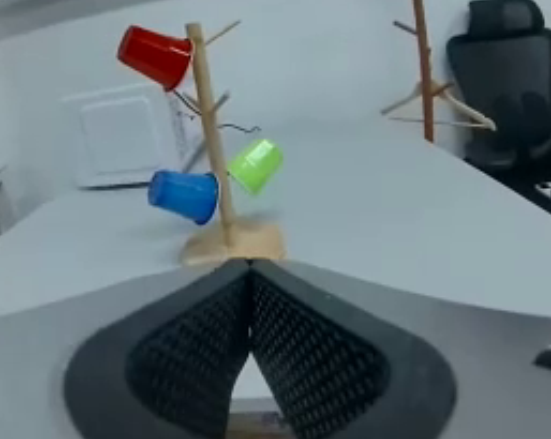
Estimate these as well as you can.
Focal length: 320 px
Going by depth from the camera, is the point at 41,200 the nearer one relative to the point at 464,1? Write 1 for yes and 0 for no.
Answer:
0
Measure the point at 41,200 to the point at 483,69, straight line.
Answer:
214.0 centimeters
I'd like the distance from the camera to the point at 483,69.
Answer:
111.2 centimeters
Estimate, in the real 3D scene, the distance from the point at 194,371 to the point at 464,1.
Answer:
156.3 centimeters
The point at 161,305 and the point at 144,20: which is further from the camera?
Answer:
the point at 144,20
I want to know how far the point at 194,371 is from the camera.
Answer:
9.7 centimeters
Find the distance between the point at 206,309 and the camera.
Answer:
9.9 centimeters
